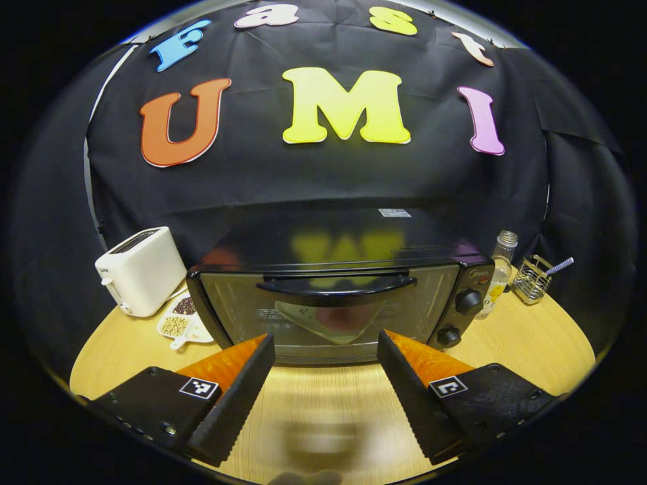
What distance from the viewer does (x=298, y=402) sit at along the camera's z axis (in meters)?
0.196

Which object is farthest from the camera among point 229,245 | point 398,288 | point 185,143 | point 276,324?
point 185,143

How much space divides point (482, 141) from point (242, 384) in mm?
781

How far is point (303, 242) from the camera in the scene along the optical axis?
230 mm

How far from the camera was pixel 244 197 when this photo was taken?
0.486 metres

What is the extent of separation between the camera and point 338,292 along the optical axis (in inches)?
6.20

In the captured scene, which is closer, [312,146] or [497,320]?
[497,320]

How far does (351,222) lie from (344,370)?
23.3cm

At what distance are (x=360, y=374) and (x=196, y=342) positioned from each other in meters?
0.268

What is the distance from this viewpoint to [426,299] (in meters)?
0.190

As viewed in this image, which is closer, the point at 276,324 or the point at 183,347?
the point at 276,324

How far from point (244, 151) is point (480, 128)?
0.690 meters

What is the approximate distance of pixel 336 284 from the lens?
16.5 centimetres

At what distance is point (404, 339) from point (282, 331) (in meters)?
0.139

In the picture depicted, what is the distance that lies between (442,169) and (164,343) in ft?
2.556

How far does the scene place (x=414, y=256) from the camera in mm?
188

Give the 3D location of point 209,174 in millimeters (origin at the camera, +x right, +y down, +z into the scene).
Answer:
(-282, -194, 458)

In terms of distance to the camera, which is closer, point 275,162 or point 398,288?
point 398,288

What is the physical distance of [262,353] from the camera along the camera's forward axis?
4.58 inches

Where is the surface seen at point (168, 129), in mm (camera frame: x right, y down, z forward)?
(-426, -353, 391)

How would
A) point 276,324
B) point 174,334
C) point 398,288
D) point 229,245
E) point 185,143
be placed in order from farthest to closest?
point 185,143, point 174,334, point 229,245, point 276,324, point 398,288

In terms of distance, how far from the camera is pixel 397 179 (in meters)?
0.504

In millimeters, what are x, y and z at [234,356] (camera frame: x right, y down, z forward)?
(-53, 76, 104)
